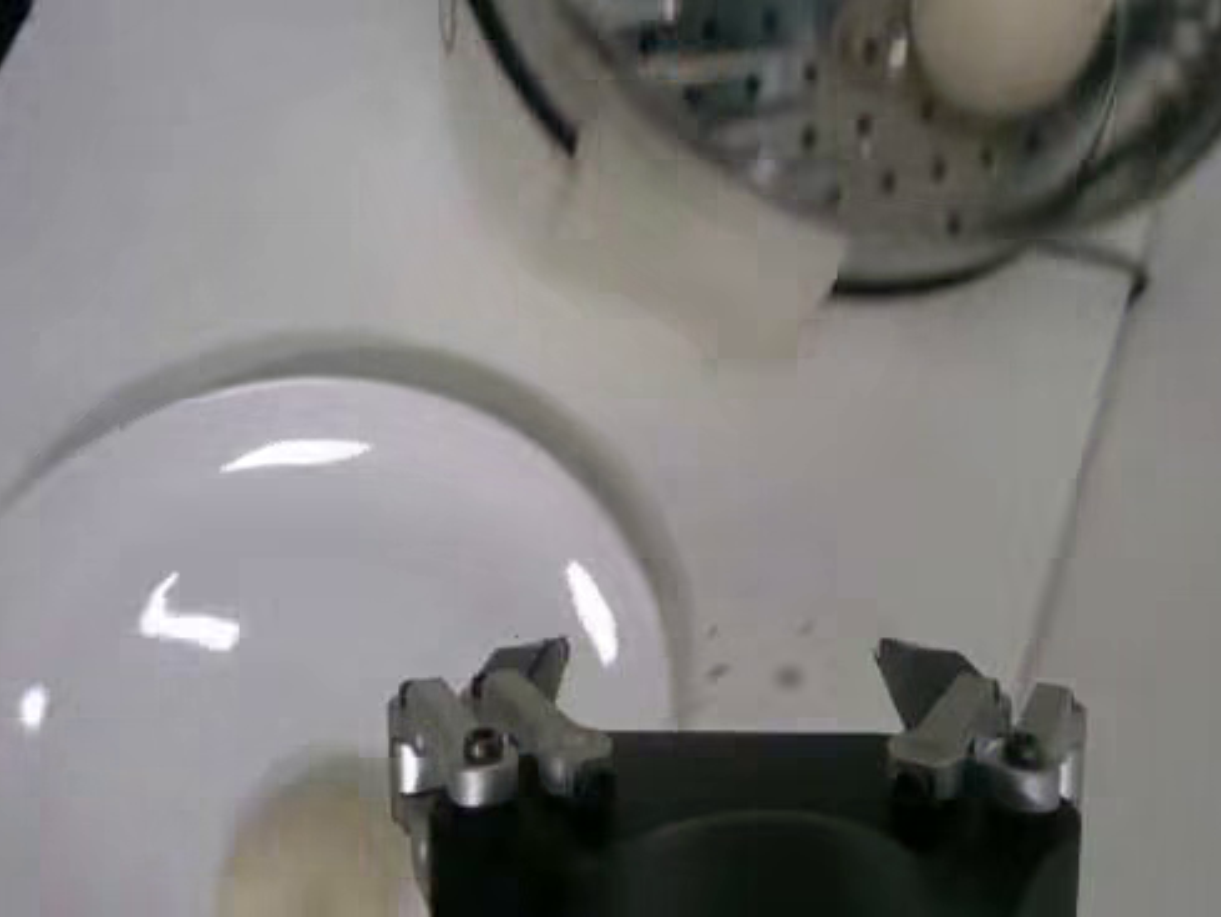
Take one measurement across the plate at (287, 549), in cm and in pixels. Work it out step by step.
Physical size ≈ 17.2 cm
Opposite edges: (145, 416), (293, 773)
Size in the image = √((293 − 145)² + (773 − 416)²) = 386 px
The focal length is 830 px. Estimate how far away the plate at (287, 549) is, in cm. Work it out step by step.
Distance = focal length × physical size / size in the image = 830 × 17.2 / 386 = 37.0 cm
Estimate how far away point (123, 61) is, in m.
0.369
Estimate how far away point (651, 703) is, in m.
0.411
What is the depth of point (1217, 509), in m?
0.429
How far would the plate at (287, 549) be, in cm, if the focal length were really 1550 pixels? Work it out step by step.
Distance = focal length × physical size / size in the image = 1550 × 17.2 / 386 = 69.1 cm
